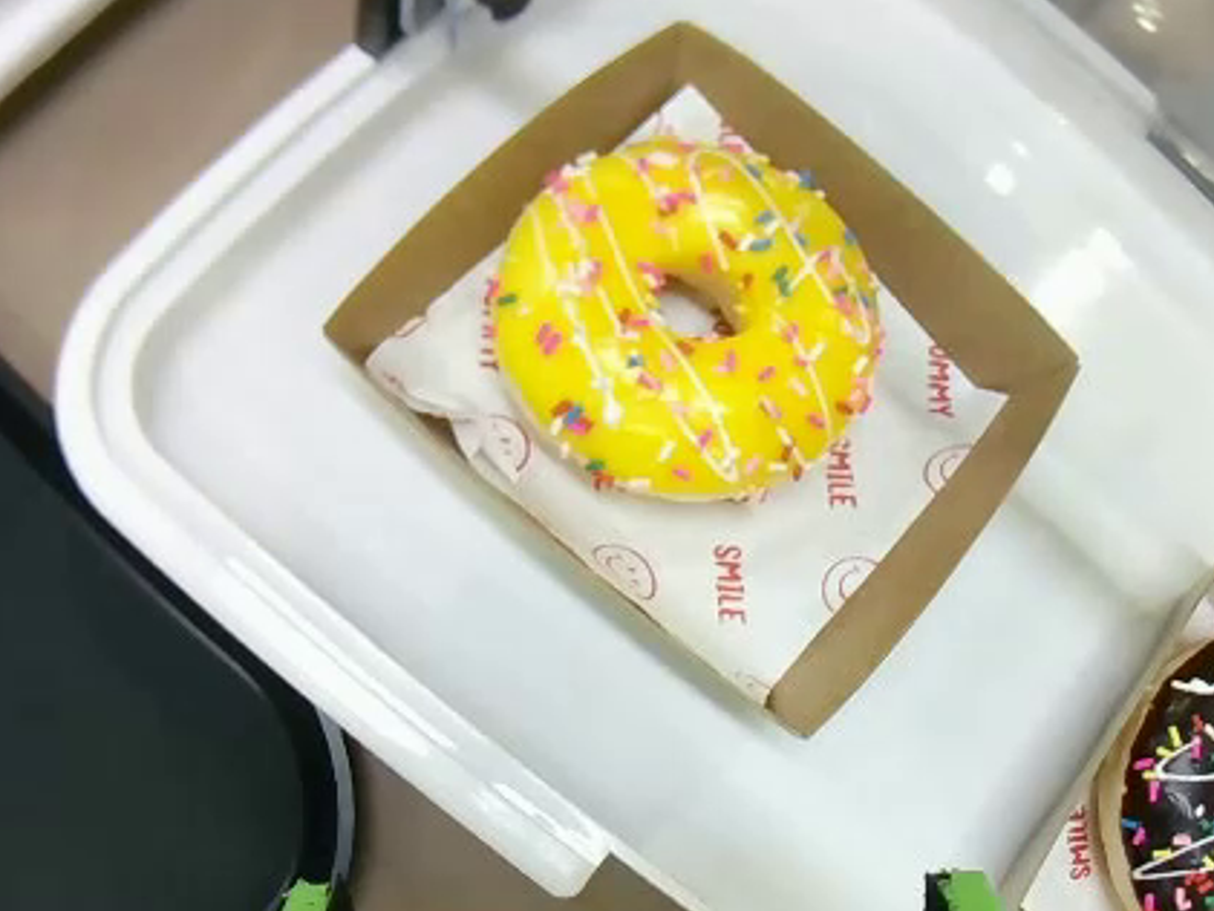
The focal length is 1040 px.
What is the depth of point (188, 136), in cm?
24.6
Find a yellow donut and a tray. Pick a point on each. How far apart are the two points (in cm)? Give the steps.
Yellow donut: pixel (664, 413), depth ~ 22.5 cm
Tray: pixel (324, 529), depth ~ 23.4 cm
Offset in the image plane ~ 8.4 cm
Depth offset = 23.4 - 22.5 = 0.9 cm
Distance = sqrt(offset in the image plane**2 + depth offset**2) = sqrt(8.4**2 + 0.9**2) = 8.4 cm
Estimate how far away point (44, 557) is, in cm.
22.3
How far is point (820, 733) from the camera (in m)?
0.259
